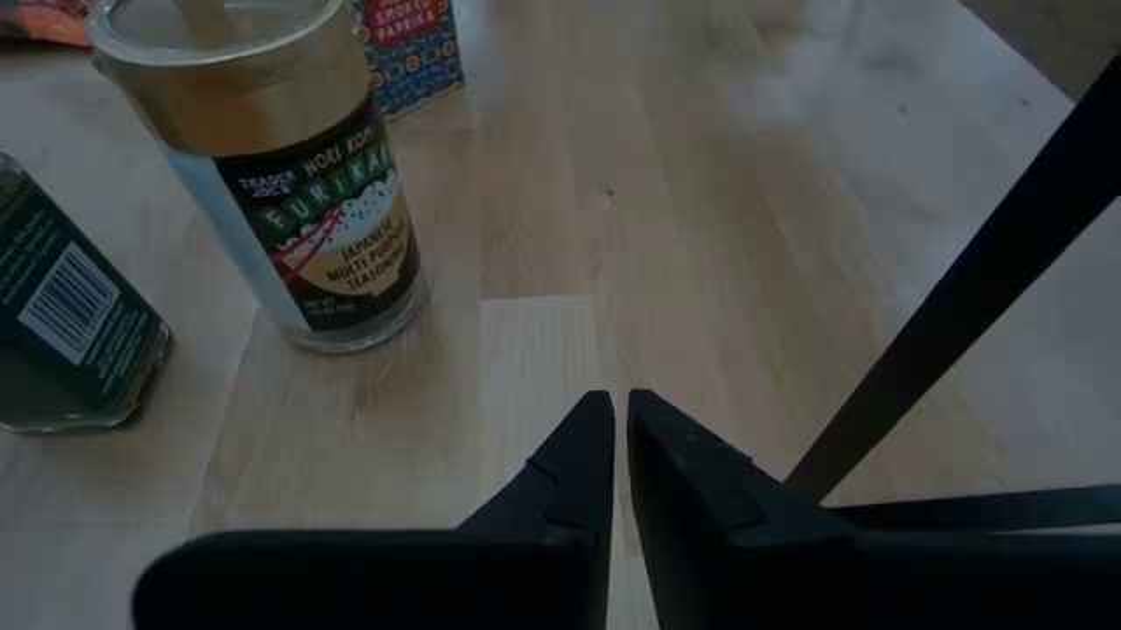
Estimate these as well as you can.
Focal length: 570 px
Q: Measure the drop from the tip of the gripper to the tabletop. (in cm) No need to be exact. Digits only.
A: 8
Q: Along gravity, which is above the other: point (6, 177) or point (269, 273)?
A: point (6, 177)
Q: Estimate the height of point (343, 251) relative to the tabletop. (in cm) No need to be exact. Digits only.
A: 5
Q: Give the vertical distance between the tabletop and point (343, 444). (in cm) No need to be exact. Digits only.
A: 0
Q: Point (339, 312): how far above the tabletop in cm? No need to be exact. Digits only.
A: 2
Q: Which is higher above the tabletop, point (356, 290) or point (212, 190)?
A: point (212, 190)
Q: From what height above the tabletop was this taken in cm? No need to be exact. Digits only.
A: 18
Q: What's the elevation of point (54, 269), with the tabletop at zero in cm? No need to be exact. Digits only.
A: 6
